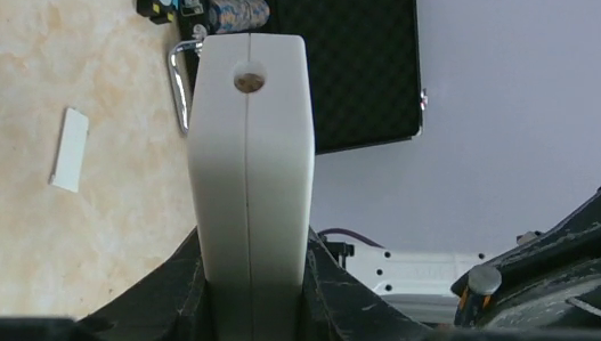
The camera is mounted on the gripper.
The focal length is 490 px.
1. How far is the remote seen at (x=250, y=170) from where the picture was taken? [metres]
About 0.075 m.
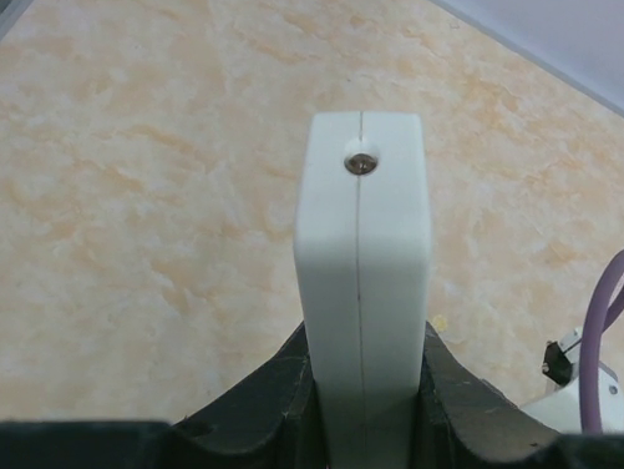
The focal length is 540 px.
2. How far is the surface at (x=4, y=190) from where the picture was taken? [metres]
About 0.429 m.
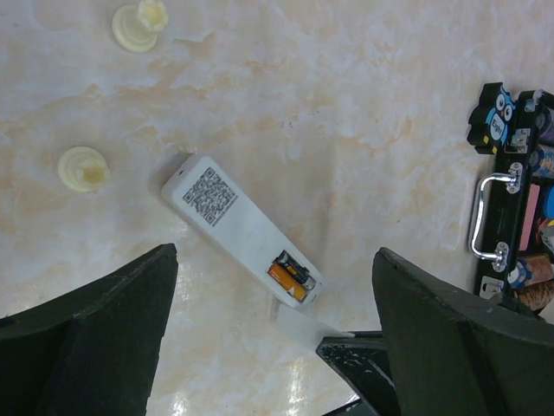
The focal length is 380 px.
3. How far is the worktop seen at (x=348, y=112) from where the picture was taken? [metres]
About 0.310 m.
